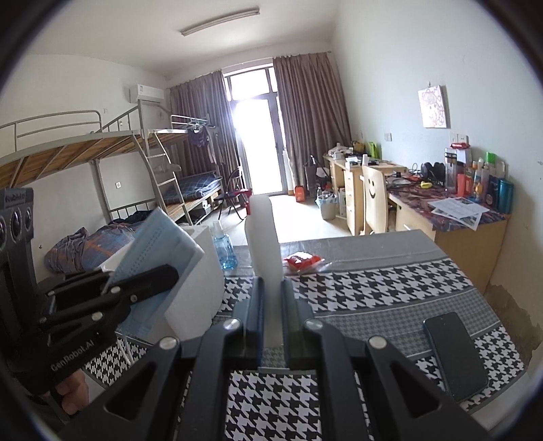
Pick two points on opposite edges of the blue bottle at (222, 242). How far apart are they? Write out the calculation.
Real span ~ 13.3 cm
Edges: (215, 220), (231, 269)
Span in pixels = sqrt((231 - 215)**2 + (269 - 220)**2) = 52 px
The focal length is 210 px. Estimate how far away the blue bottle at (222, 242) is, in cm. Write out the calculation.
Depth = focal length * real span / span in pixels = 210 * 13.3 / 52 = 53.7 cm
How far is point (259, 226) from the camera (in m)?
0.134
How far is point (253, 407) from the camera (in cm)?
19.7
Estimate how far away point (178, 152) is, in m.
3.802
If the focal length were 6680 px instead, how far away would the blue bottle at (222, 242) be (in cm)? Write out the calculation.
Depth = focal length * real span / span in pixels = 6680 * 13.3 / 52 = 1708.5 cm
